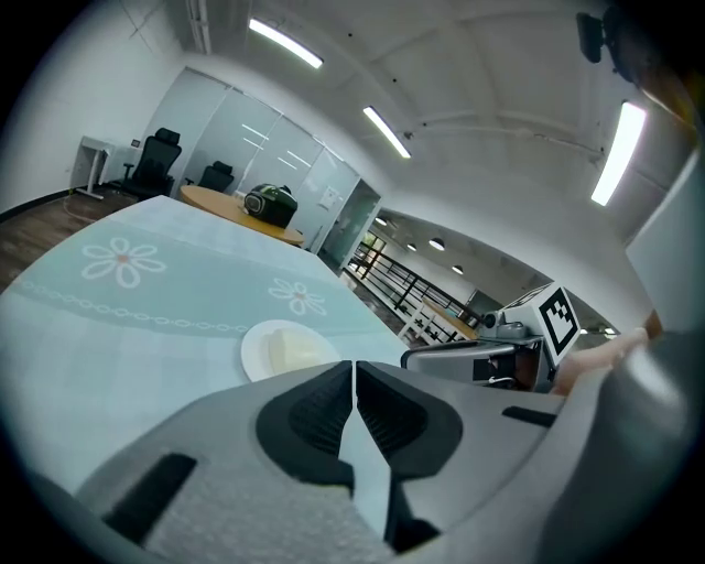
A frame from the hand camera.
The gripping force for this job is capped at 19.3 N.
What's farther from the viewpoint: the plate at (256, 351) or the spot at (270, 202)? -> The spot at (270, 202).
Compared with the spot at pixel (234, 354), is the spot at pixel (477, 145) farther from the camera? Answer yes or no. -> Yes.
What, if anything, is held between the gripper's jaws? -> nothing
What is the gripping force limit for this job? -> 19.3 N
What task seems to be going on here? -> A gripper seems to be working near a pale item on a plate, perhaps to pick it up or having just put it down.
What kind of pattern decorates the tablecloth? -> flowers and a chain-like line
